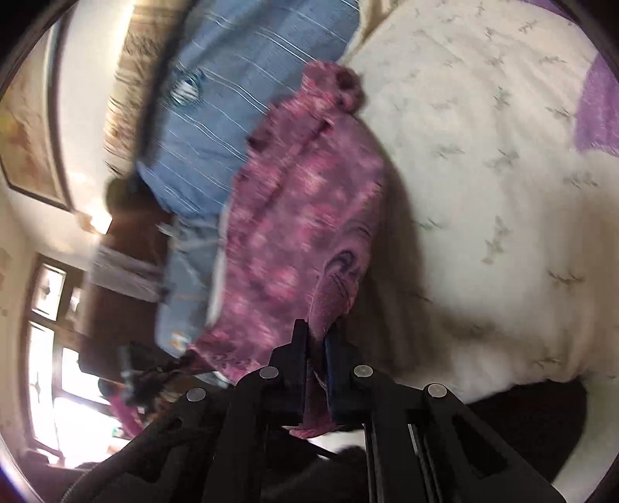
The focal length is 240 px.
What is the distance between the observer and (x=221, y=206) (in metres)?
0.839

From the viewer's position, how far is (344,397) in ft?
0.219

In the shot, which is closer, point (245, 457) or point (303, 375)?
point (245, 457)

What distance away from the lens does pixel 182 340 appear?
701mm

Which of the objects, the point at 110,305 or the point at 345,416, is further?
the point at 110,305

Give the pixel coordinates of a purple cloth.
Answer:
(600,112)

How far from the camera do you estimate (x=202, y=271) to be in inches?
30.26

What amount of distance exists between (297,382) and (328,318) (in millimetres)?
34

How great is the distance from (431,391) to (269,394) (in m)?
0.053

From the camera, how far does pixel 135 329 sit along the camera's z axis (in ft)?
2.463

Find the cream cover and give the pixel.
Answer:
[484, 155]

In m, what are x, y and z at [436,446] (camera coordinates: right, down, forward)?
(0.035, 0.052, 0.045)

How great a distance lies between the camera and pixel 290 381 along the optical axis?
0.240ft

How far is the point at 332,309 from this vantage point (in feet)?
0.334

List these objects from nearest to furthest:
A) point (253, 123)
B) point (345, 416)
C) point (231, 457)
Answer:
point (231, 457) → point (345, 416) → point (253, 123)

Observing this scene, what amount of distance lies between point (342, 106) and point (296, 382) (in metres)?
0.273

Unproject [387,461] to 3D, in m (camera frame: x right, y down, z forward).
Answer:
(0.018, 0.047, 0.040)

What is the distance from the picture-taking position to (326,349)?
87mm
